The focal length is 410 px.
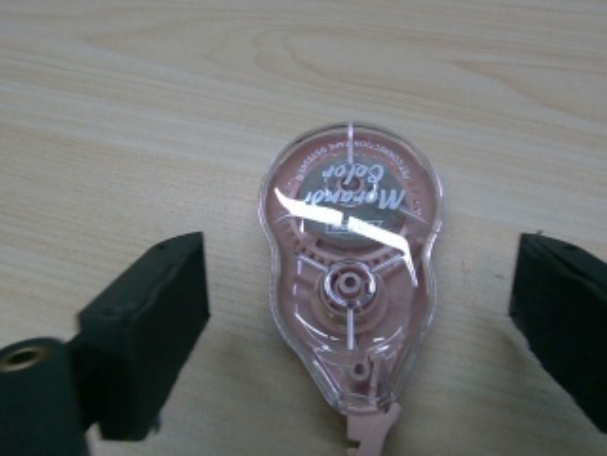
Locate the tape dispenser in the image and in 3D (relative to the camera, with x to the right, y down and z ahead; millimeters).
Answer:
(351, 289), at (12, 15, 100)

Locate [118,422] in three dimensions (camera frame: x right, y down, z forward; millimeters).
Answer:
(-28, 30, 64)

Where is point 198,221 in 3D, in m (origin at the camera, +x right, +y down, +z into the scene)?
(-0.033, -0.002, 0.132)

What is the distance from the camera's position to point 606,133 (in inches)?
5.33

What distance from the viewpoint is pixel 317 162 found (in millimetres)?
118

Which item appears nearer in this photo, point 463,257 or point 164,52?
point 463,257

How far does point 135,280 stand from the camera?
0.073 meters

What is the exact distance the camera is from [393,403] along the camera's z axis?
89 millimetres

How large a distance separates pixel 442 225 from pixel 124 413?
0.315ft

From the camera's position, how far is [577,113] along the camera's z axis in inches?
5.55

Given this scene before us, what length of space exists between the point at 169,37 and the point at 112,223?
0.313 ft

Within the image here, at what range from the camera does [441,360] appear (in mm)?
104

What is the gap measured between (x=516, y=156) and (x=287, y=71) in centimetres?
9.2

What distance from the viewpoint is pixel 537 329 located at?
0.262 feet

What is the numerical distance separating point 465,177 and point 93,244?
0.392 feet

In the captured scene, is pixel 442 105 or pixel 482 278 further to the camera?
pixel 442 105

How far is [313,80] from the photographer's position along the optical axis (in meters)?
0.161

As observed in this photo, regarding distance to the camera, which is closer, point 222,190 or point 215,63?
point 222,190
